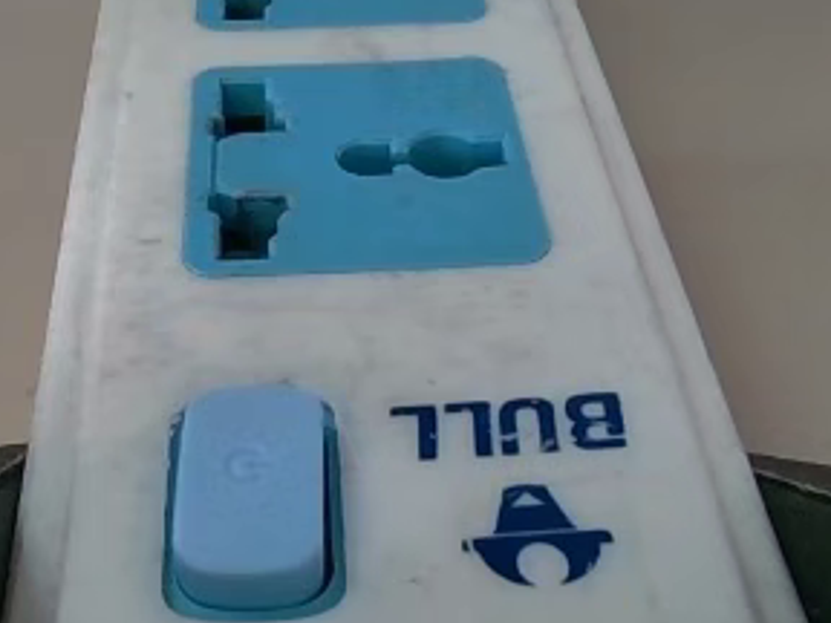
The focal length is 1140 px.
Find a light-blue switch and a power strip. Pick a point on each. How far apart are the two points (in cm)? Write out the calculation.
Light-blue switch: at (252, 523), depth ≈ 7.6 cm
Power strip: at (399, 601), depth ≈ 7.5 cm
Difference across the image ≈ 1.1 cm
Depth difference = 7.6 - 7.5 = 0.1 cm
Total distance = √(difference across the image² + depth difference²) = √(1.1² + 0.1²) = 1.1 cm
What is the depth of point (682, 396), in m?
0.086
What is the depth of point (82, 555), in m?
0.079
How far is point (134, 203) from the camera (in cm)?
10.5
